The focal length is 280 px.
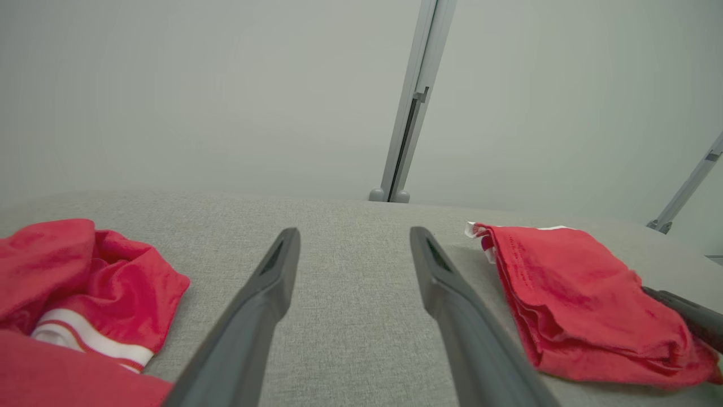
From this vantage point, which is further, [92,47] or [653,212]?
[653,212]

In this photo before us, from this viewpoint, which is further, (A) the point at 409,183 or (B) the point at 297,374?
(A) the point at 409,183

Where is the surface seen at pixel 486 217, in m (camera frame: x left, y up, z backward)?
(-0.194, -0.001, -0.429)

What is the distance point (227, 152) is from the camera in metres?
0.63

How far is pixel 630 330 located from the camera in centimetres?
19.5

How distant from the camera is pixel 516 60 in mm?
620

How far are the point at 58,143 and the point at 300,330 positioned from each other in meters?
0.73

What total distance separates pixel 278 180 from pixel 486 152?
0.55 meters

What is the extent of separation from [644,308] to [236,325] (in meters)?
0.29

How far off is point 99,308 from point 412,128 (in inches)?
25.46

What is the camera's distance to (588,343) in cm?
18.8

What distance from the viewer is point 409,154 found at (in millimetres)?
705

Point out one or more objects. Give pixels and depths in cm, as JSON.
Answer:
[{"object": "crumpled garment", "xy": [73, 266], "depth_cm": 15.7}, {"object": "folded garment", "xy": [582, 305], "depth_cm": 21.1}]

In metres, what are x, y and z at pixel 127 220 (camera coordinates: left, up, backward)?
(0.240, -0.004, -0.278)

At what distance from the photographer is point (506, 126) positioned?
701 mm

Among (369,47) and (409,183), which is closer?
(369,47)

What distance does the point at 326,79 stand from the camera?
582 millimetres

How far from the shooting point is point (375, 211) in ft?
1.25
